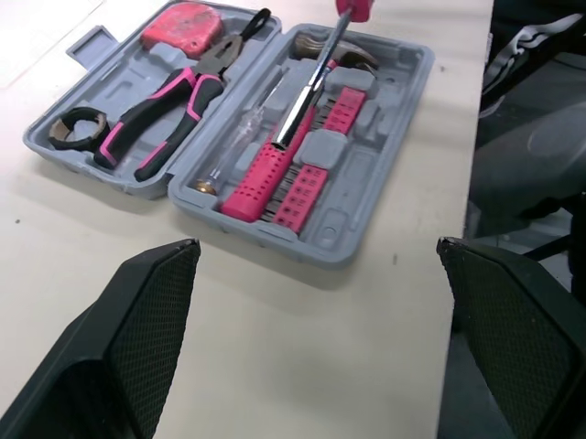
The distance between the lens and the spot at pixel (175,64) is 29.1 cm.
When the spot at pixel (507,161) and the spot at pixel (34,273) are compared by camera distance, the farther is the spot at pixel (507,161).
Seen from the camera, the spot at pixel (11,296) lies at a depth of 21.3 cm.
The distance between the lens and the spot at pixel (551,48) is 85.1 cm.
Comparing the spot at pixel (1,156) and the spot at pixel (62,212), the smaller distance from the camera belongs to the spot at pixel (62,212).
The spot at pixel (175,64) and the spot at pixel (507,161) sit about 34.8 cm from each other.
